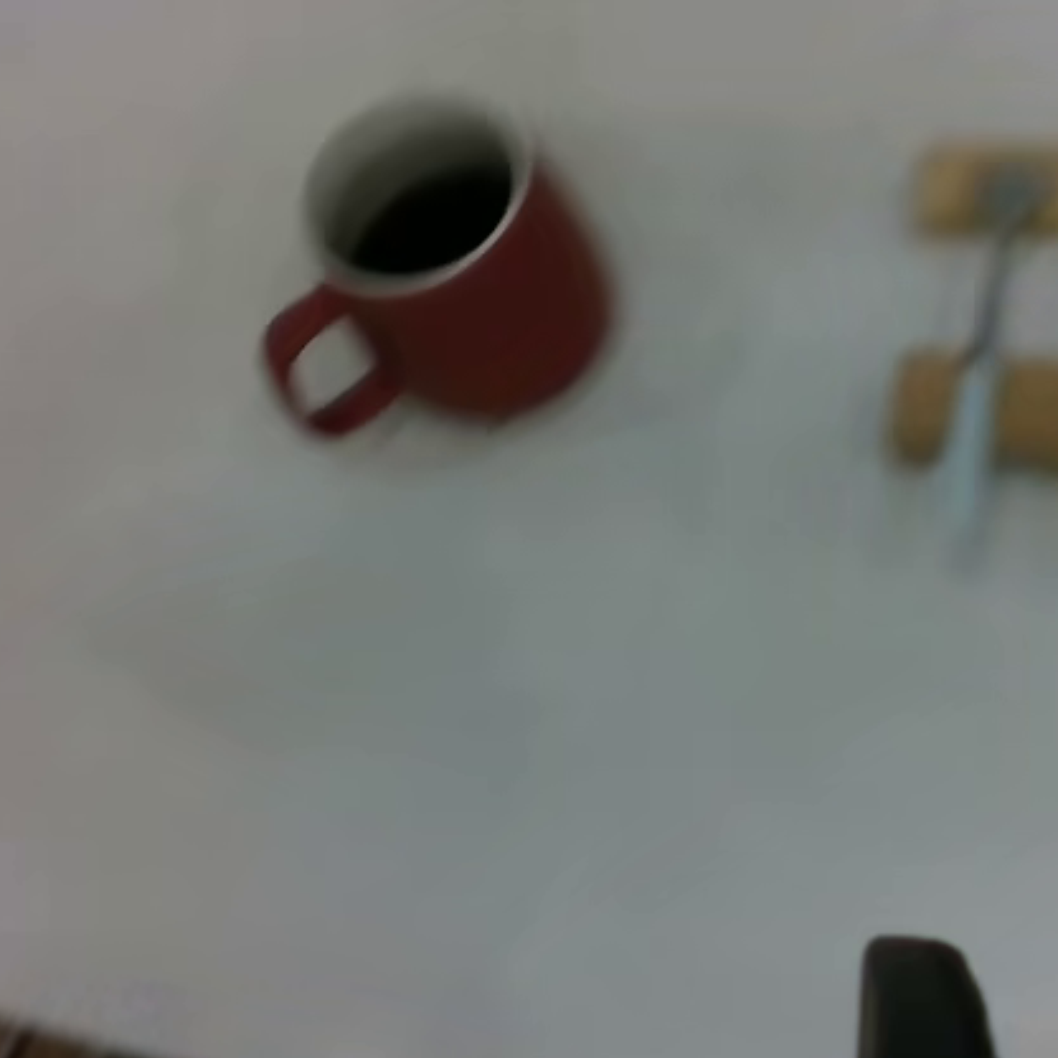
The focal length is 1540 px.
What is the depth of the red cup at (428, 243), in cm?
50.3
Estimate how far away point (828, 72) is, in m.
0.58
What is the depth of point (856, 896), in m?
0.46
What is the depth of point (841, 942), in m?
0.46
